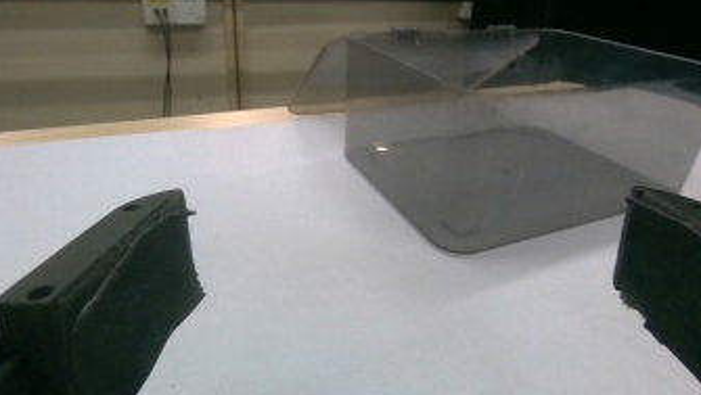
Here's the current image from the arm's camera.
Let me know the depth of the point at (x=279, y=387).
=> Its depth is about 18.7 cm.
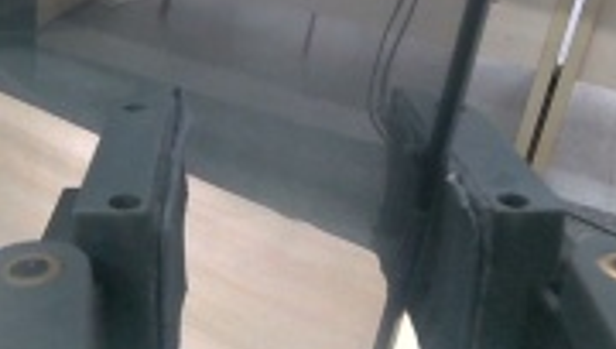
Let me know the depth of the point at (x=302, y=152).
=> Its depth is about 9.5 cm.
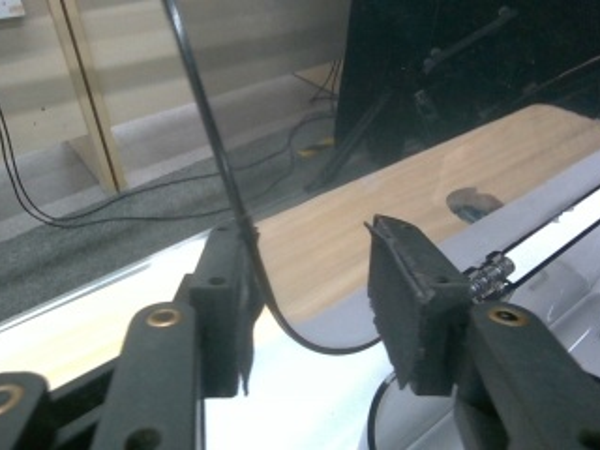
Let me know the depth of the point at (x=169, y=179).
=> Its depth is about 144.7 cm.
